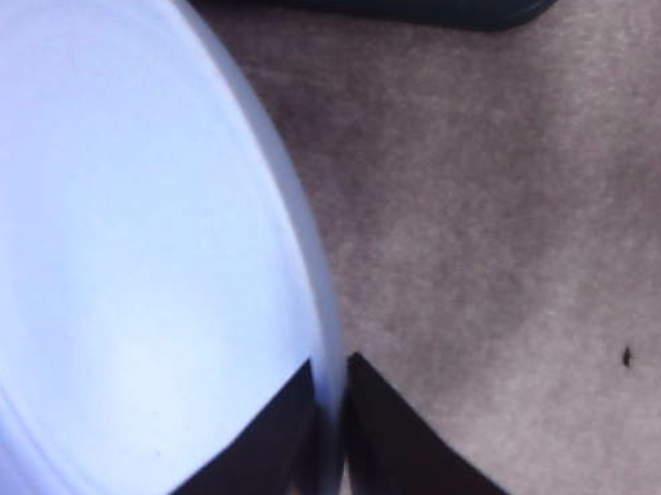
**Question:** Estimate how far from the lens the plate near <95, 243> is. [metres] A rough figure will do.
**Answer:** The estimated depth of the plate near <95, 243> from the camera is 0.17m.

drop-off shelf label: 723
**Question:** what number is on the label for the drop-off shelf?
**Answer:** the drop-off shelf is labelled 723.

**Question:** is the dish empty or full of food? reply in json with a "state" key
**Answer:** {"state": "empty"}

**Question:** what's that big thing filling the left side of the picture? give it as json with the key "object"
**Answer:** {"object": "pale plate or shallow dish"}

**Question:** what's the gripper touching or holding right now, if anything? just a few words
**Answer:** the rim of a pale round dish

